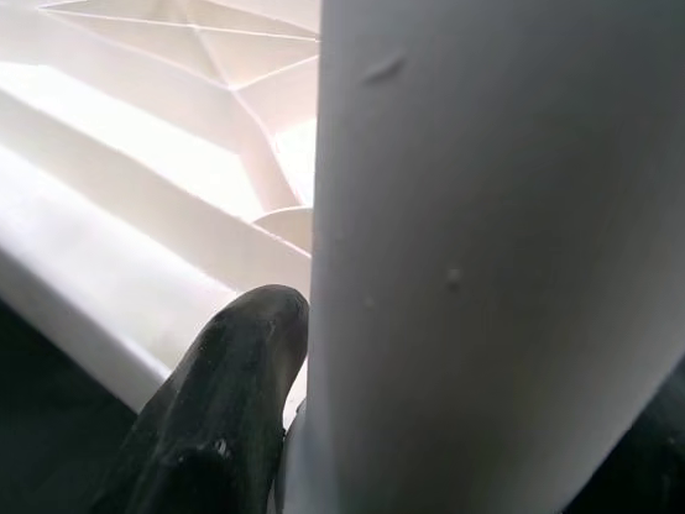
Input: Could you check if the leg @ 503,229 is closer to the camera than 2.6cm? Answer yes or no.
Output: no
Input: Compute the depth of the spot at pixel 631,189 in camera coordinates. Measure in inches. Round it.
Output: I'd say 2in.
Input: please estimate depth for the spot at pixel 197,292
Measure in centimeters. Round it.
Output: Estimated at 15cm.
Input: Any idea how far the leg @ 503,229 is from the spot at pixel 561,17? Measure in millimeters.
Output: About 20mm apart.
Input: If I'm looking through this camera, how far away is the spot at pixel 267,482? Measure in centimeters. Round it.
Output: 7cm.
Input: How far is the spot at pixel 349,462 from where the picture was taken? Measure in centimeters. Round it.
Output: 6cm.
